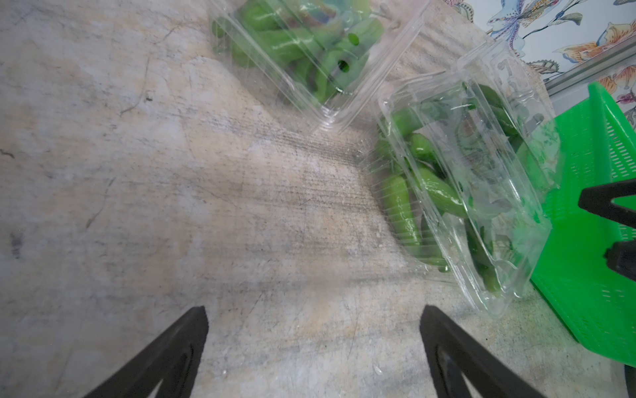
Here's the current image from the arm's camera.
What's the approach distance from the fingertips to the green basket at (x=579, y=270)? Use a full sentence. The axial distance from the jaws to the green basket is 0.112 m.
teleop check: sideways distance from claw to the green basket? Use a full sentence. Seen from the wrist camera, the green basket is offset from the fingertips by 0.277 m right.
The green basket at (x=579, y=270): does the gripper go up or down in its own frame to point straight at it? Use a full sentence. In gripper coordinates, the vertical direction toward the green basket at (x=579, y=270) is down.
